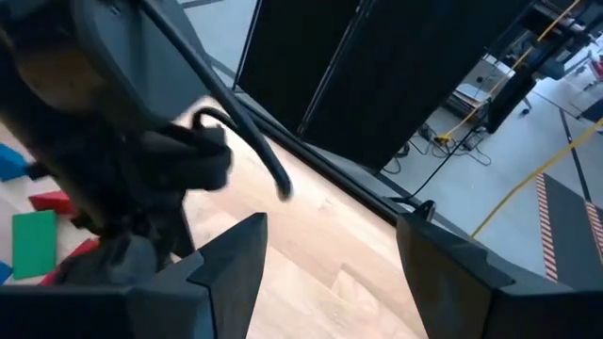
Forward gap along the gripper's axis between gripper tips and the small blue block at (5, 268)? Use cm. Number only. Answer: 12.8
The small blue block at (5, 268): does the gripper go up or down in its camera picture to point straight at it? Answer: down
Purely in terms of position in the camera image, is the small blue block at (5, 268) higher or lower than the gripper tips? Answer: lower
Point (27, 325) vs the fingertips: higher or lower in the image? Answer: lower
